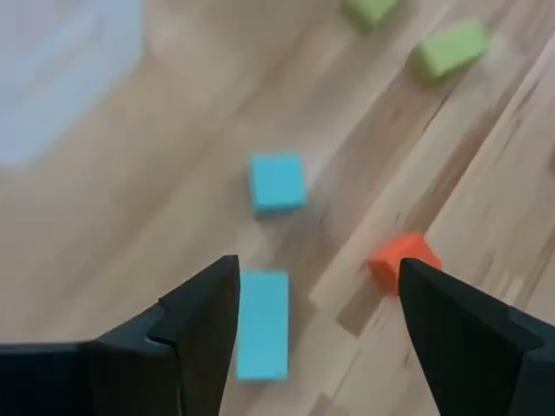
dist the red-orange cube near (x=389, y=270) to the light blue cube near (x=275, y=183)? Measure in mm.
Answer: about 86 mm
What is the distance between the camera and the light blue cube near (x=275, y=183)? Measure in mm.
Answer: about 214 mm
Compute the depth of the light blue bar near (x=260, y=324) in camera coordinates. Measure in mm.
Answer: about 212 mm
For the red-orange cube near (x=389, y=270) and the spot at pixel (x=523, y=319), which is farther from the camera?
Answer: the red-orange cube near (x=389, y=270)
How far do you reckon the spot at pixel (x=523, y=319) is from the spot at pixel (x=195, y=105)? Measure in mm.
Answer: about 216 mm
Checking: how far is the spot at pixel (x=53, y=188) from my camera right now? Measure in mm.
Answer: about 216 mm
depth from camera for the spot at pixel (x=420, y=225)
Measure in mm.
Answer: about 257 mm
